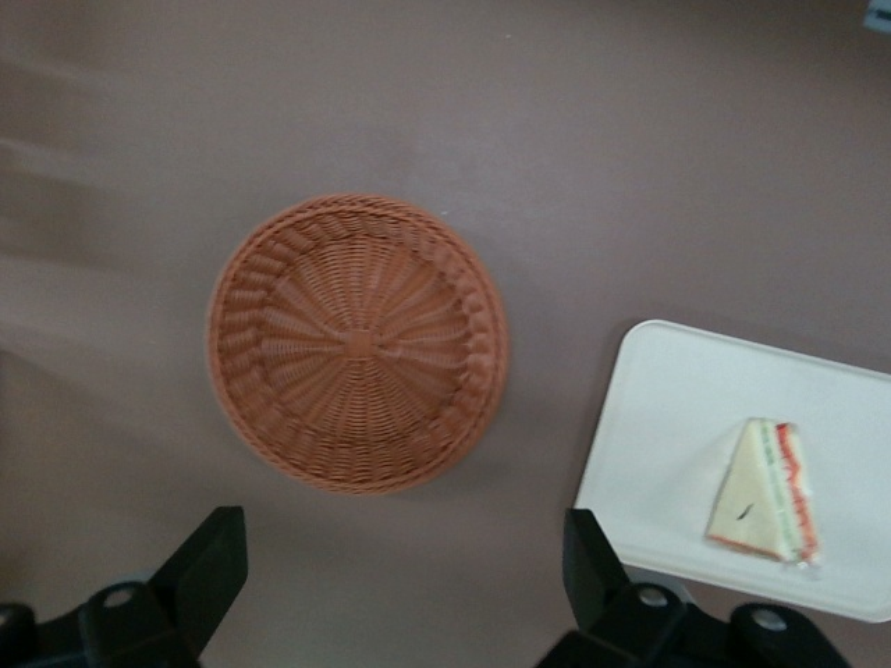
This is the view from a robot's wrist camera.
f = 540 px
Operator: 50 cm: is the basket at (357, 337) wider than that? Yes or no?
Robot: no
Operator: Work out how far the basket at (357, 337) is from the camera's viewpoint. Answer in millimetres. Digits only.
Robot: 559
